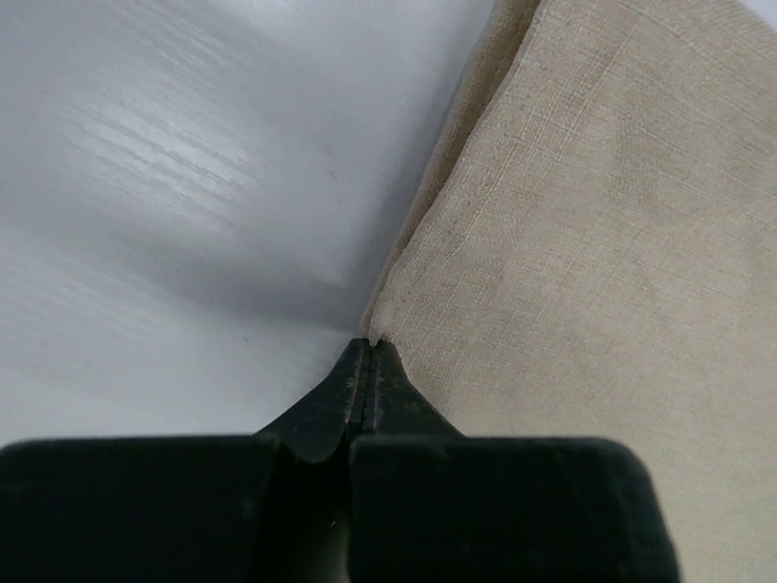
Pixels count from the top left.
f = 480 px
[request] Give me the depth of the cloth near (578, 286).
[reply] Around 15.8 centimetres
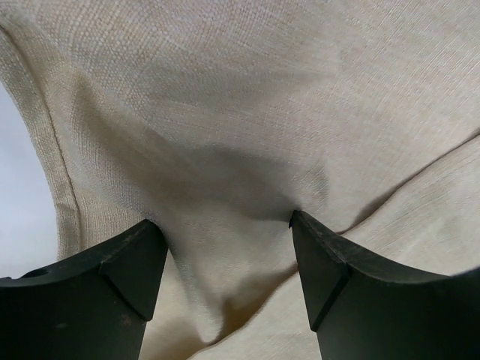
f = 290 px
[request] Give me the depth of the cloth near (204, 118).
[reply] Around 12.0 centimetres
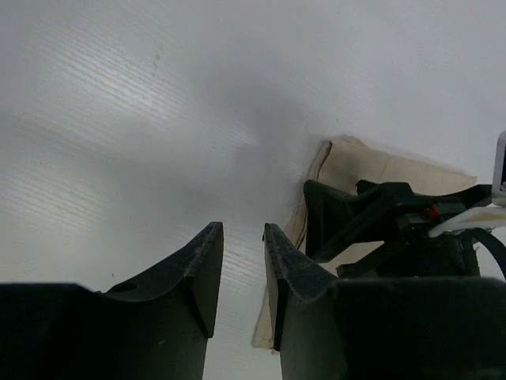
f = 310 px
[request] Give me the depth of the cloth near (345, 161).
[reply] Around 33.1 centimetres
